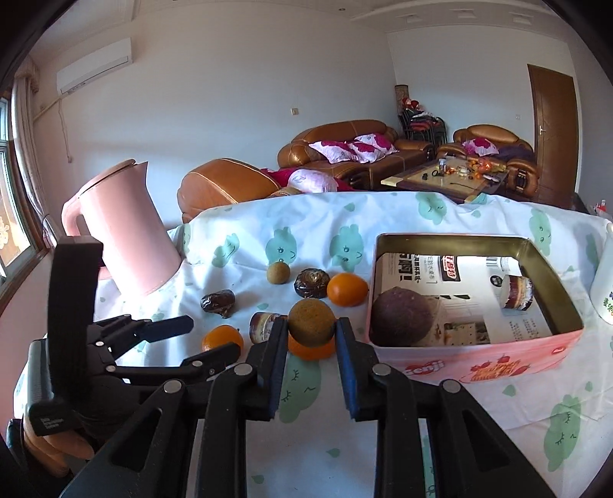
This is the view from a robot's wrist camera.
- Can you estimate how wide the small yellow-brown round fruit seen at (311, 320) actually is?
- 2.4 centimetres.
- What's the depth of the pink box in this frame?
- 12.0 centimetres.
- Distance, the pink box seen at (482, 362) to the small yellow-brown round fruit seen at (311, 320)?
- 12.5 centimetres.
- From the camera, how far is the small yellow-brown round fruit seen at (311, 320)?
- 11.6 centimetres.
